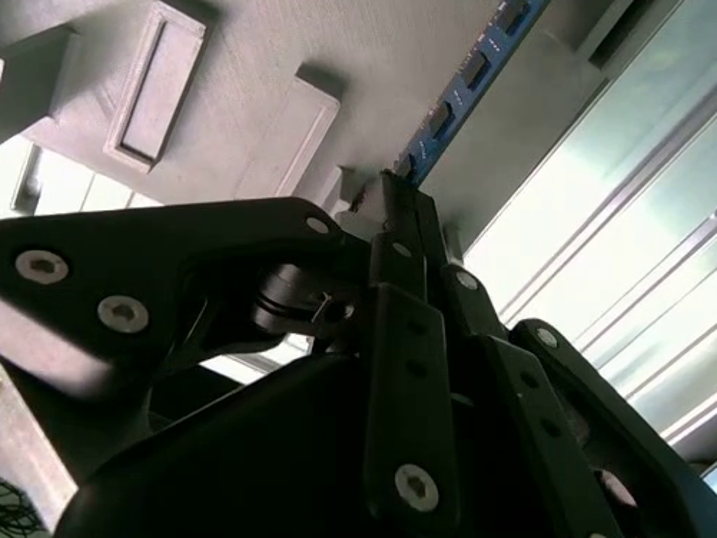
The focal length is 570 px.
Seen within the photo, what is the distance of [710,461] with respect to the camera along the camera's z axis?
11.59 inches

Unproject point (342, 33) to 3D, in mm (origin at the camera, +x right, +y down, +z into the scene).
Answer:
(-5, -76, 181)

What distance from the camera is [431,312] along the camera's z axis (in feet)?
0.328

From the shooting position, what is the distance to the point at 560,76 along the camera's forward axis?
7.33 inches

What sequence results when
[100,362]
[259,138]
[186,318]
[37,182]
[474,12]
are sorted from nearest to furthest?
[100,362]
[186,318]
[474,12]
[259,138]
[37,182]

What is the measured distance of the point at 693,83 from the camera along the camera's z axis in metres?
0.192

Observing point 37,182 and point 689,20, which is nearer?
point 689,20

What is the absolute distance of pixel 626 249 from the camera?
229 millimetres

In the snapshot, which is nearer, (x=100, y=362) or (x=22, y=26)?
(x=100, y=362)

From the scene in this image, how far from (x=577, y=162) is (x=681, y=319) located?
0.095 m

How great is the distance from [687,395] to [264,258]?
252 millimetres

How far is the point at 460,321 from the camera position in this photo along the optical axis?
4.36 inches

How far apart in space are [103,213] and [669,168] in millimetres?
199

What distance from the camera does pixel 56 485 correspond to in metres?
0.065

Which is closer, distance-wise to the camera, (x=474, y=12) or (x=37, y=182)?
(x=474, y=12)

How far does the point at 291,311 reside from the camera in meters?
0.108

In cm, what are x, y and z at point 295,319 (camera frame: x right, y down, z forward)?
(-1.2, 1.0, 10.7)

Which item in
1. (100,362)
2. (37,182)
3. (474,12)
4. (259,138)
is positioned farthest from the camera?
(37,182)

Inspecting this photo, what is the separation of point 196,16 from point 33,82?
56mm

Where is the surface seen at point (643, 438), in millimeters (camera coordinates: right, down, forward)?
(51, 30, 101)

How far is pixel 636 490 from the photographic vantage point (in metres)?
0.096

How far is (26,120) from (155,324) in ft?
0.491

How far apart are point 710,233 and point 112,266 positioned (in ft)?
0.746
